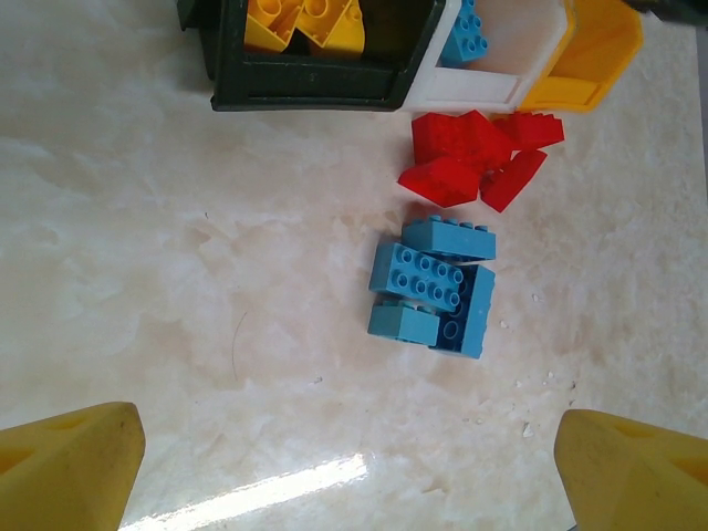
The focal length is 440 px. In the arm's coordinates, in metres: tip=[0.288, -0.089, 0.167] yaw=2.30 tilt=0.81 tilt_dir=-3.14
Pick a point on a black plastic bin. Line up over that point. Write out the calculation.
Black plastic bin: pixel (289, 80)
Where the gripper would land: (176, 365)
Offset right in the picture ≈ 0.037 m
Offset up in the picture ≈ 0.145 m
Picture right, in the arm's axes = (cos(yaw), sin(yaw)) = (cos(2.30), sin(2.30)) = (-0.666, 0.746)
Picture up, in the arm's axes = (-sin(yaw), cos(yaw)) = (-0.746, -0.666)
Move = offset right × picture right + offset up × picture up = 0.037 × (-0.666, 0.746) + 0.145 × (-0.746, -0.666) = (-0.133, -0.069) m
Target = tip + move = (0.288, -0.089) + (-0.133, -0.069) = (0.155, -0.158) m
Length of the move = √((-0.133)² + (-0.069)²) = 0.150 m
Lined up before moving (within 0.02 m)? 0.150 ≥ 0.02, so no
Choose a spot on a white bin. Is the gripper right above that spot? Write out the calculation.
White bin: pixel (522, 30)
Where the gripper would land: (176, 365)
Offset right in the picture ≈ 0.214 m
Offset up in the picture ≈ 0.234 m
Picture right, in the arm's axes = (cos(yaw), sin(yaw)) = (cos(2.30), sin(2.30)) = (-0.666, 0.746)
Picture up, in the arm's axes = (-sin(yaw), cos(yaw)) = (-0.746, -0.666)
Move = offset right × picture right + offset up × picture up = 0.214 × (-0.666, 0.746) + 0.234 × (-0.746, -0.666) = (-0.317, 0.004) m
Target = tip + move = (0.288, -0.089) + (-0.317, 0.004) = (-0.029, -0.085) m
Length of the move = √((-0.317)² + 0.004²) = 0.317 m
Lined up (within 0.02 m)? 0.317 ≥ 0.02, so no
